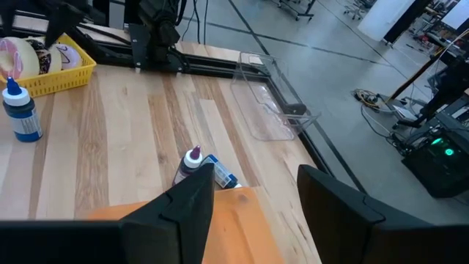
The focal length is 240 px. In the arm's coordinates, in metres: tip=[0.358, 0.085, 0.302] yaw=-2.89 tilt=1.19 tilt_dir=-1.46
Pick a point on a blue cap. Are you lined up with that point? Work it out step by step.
Blue cap: at (13, 89)
Going straight down, the gripper lands: below the picture
Gap right in the picture ≈ -0.269 m
Gap up in the picture ≈ 0.214 m
Picture right, in the arm's axes = (cos(yaw), sin(yaw)) = (cos(-2.89), sin(-2.89)) = (-0.969, -0.249)
Picture up, in the arm's axes = (-sin(yaw), cos(yaw)) = (0.249, -0.969)
Move = gap right · picture right + gap up · picture up = -0.269 · (-0.969, -0.249) + 0.214 · (0.249, -0.969) = (0.314, -0.140) m
Goal = tip + move = (0.358, 0.085) + (0.314, -0.140) = (0.672, -0.055) m
Distance to move = √(0.314² + (-0.140)²) = 0.344 m
Lined up (within 0.02 m)? 0.344 ≥ 0.02, so no
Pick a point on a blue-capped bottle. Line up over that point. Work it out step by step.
Blue-capped bottle: at (18, 103)
Going straight down, the gripper lands: below the picture
Gap right in the picture ≈ -0.262 m
Gap up in the picture ≈ 0.206 m
Picture right, in the arm's axes = (cos(yaw), sin(yaw)) = (cos(-2.89), sin(-2.89)) = (-0.969, -0.249)
Picture up, in the arm's axes = (-sin(yaw), cos(yaw)) = (0.249, -0.969)
Move = gap right · picture right + gap up · picture up = -0.262 · (-0.969, -0.249) + 0.206 · (0.249, -0.969) = (0.305, -0.134) m
Goal = tip + move = (0.358, 0.085) + (0.305, -0.134) = (0.663, -0.049) m
Distance to move = √(0.305² + (-0.134)²) = 0.333 m
Lined up before moving (within 0.02 m)? 0.333 ≥ 0.02, so no
